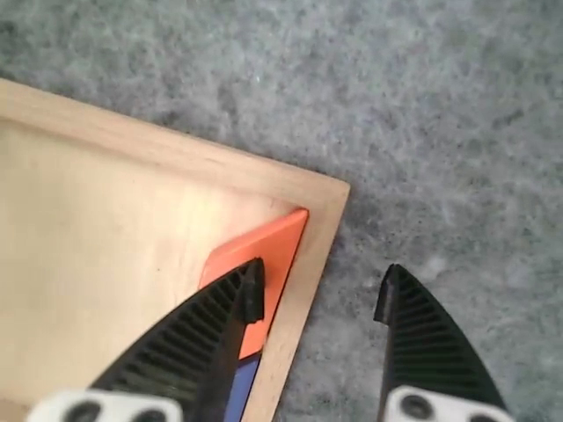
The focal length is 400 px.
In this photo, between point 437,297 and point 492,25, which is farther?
point 437,297

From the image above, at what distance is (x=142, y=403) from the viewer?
0.231 ft

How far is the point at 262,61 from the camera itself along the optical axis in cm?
11.0

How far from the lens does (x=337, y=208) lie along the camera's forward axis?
11.5cm

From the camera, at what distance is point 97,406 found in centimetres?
7.0

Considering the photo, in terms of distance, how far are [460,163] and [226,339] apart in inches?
3.22

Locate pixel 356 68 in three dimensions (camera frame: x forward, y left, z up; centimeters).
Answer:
(11.0, -1.9, 4.0)

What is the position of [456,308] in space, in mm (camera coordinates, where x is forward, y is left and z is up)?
(128, -54, -31)

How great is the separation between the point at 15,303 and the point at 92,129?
67 millimetres

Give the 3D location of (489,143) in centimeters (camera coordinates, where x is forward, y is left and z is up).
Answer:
(11.5, -5.8, 1.9)

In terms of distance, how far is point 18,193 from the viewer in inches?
4.78

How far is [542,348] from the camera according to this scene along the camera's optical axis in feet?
0.430

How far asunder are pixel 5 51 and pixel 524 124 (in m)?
0.148

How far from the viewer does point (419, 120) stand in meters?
0.113

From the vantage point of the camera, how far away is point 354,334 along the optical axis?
131mm

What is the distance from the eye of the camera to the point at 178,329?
0.094 m

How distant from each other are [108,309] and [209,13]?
0.097 m

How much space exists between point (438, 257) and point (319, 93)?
6.2 cm

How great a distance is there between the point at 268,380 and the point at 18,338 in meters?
0.086
